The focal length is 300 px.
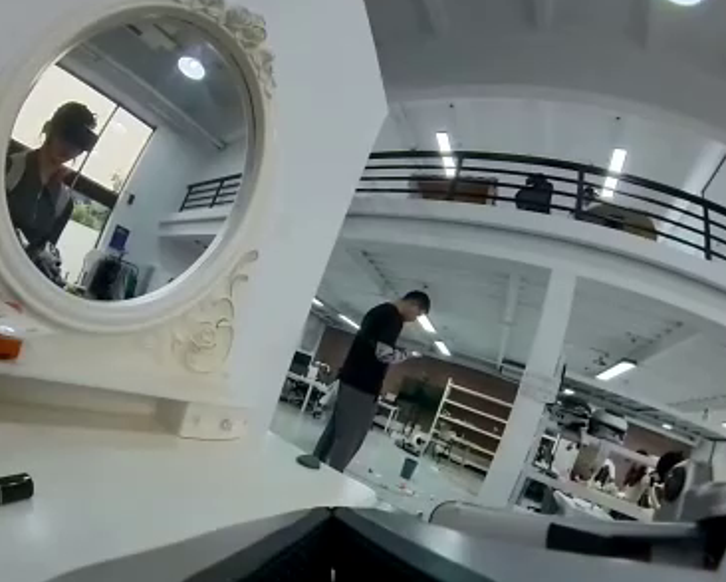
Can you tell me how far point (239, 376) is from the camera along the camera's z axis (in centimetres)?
68.2

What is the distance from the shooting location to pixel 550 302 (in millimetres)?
2240

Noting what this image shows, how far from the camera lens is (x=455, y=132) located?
15.641 feet

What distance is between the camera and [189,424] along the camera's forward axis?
45.0 centimetres

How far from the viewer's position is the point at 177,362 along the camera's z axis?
53.4 cm

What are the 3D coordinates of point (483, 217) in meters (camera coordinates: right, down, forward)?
(1.048, -0.669, 2.641)

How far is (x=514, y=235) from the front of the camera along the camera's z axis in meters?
2.526

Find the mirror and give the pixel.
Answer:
[116,161]

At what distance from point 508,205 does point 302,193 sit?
279.0 centimetres

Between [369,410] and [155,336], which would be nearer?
[155,336]

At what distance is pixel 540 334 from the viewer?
86.40 inches

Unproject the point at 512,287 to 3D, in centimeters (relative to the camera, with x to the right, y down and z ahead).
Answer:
(156.1, -8.7, 305.4)

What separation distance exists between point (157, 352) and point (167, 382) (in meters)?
0.070

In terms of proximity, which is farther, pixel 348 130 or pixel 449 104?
pixel 449 104

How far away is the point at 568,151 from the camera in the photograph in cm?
415.8

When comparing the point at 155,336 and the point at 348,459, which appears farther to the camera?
the point at 348,459

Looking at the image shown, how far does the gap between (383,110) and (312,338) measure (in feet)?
13.412

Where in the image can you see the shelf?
(46, 390)

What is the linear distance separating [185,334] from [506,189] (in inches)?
132.40
